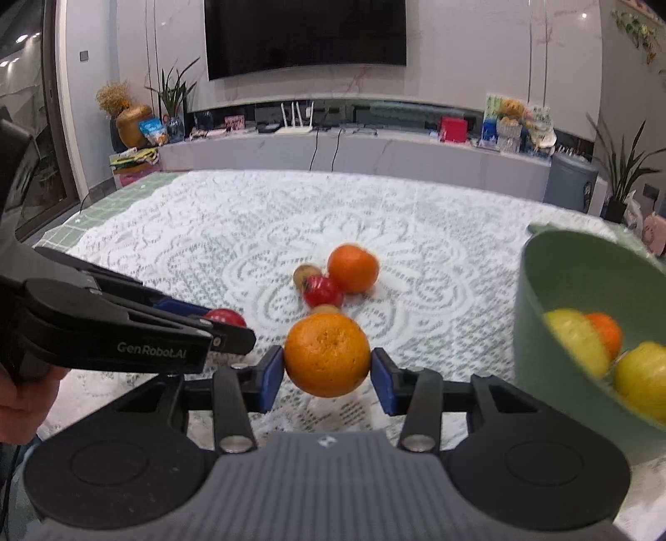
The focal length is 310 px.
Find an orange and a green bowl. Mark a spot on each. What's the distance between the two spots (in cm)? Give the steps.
Orange: pixel (327, 350), depth ~ 13.6 cm
Green bowl: pixel (567, 269), depth ~ 20.9 cm
Gap in the image plane ~ 20.9 cm
Depth gap = 20.9 - 13.6 = 7.3 cm
Straight-line distance = sqrt(gap in the image plane**2 + depth gap**2) = sqrt(20.9**2 + 7.3**2) = 22.1 cm
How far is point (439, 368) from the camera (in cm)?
20.6
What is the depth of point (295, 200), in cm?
46.5
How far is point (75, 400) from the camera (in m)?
0.173
